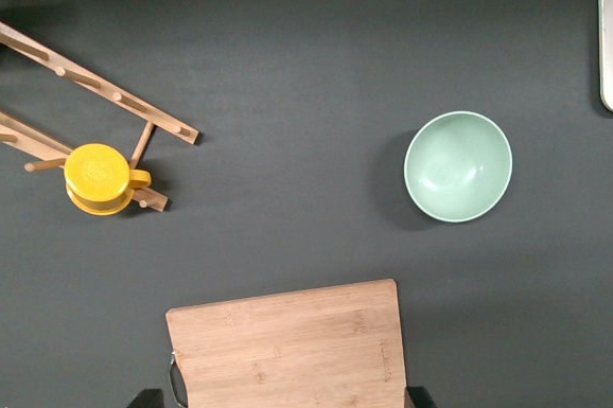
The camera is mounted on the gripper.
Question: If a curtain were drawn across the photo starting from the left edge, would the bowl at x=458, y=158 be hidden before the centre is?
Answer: no

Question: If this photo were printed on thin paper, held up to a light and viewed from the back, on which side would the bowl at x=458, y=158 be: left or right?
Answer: left

